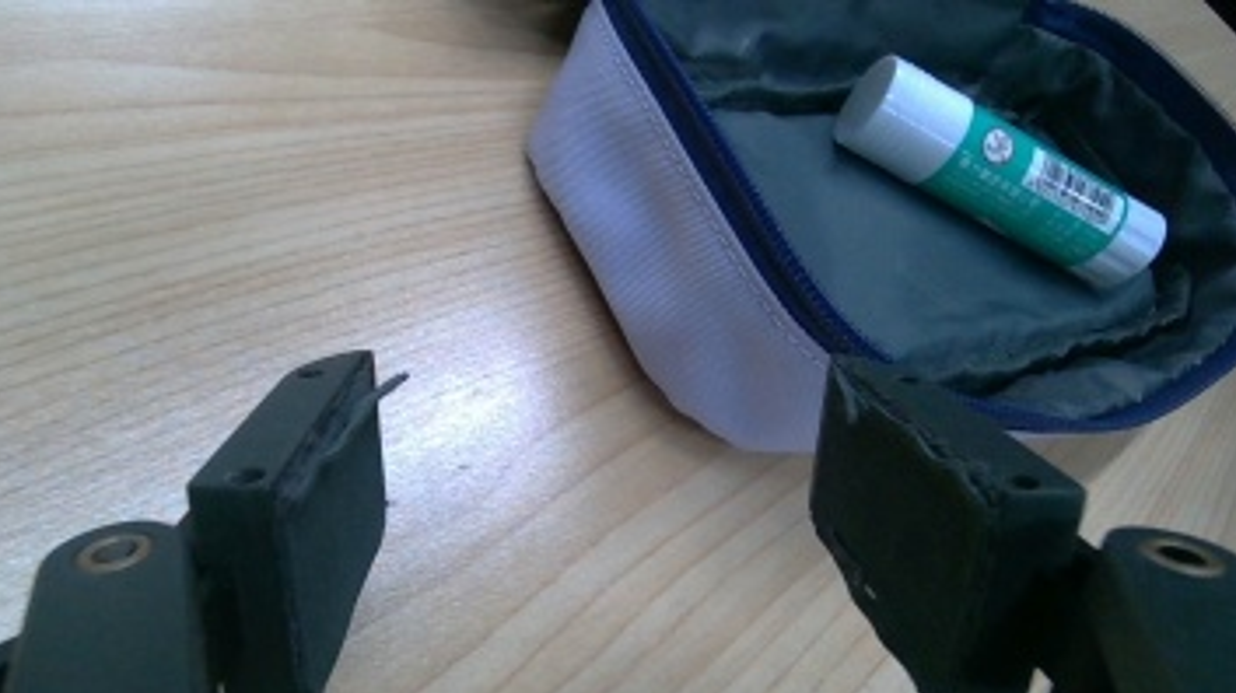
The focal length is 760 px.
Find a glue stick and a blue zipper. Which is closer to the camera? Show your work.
Glue stick: at (936, 138), depth ~ 20.3 cm
Blue zipper: at (761, 250), depth ~ 12.8 cm
Depths: 12.8 < 20.3
Closer to the camera: blue zipper
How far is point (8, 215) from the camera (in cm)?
12.8
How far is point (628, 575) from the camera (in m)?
0.142
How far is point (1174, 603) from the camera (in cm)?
6.1
